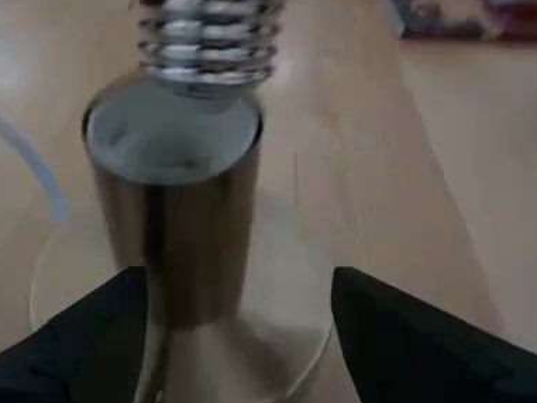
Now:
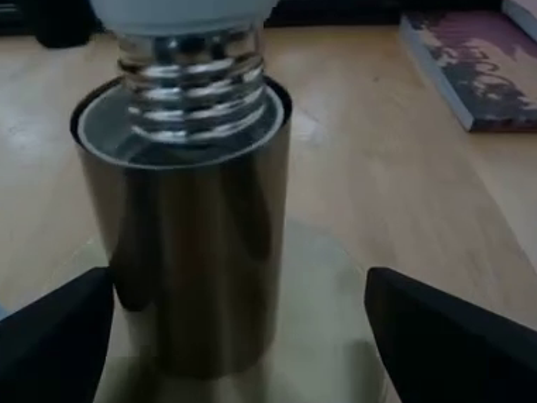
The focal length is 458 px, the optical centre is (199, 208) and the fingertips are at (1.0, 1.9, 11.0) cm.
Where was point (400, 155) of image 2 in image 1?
[349, 54]
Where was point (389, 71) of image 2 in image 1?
out of view
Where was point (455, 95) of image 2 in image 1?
[395, 11]
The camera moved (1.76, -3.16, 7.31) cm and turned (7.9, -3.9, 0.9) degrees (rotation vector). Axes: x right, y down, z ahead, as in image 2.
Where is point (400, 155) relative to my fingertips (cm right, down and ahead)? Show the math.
Match in image 1: (349, 54)
Lens distortion: small
Corrected for the turn = (349, 54) rotated by (-7.9, 3.9, -0.9) degrees = (376, 116)
Shift in y = 116 - 155 = -39 px
Pixels from centre = 116 - 208 = -92 px
Depth = (focal length * move down - pixels from centre * move ahead) / shift = (458 * (-3.16) - (-92) * 7.31) / (-39) = (-1447.28 - (-672.52)) / (-39) = -774.76 / (-39) = 19.9 cm
Right of the camera = (x - centre x) * depth / focal length = (400 - 199) * 19.9 / 458 = 8.7 cm
Down from the camera = (y - centre y) * depth / focal length = (155 - 208) * 19.9 / 458 = -2.3 cm
From the fingertips = (right, down, depth) - fingertips = (8.7, -2.3, 19.9) - (1.0, 1.9, 11.0) = (7.7, -4.2, 8.9) cm
Would closing now pinch that exact spot? no
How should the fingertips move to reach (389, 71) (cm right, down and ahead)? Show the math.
Match in image 1: out of view, so can't triangulate
Depth by eye: about 26.5 cm
Right of the camera = (x - centre x) * depth / focal length = (389 - 199) * 26.5 / 458 = 11.0 cm
Down from the camera = (y - centre y) * depth / focal length = (71 - 208) * 26.5 / 458 = -7.9 cm
From the fingertips = (right, down, depth) - fingertips = (11.0, -7.9, 26.5) - (1.0, 1.9, 11.0) = (10.0, -9.8, 15.5) cm
Would closing now pinch that exact spot? no
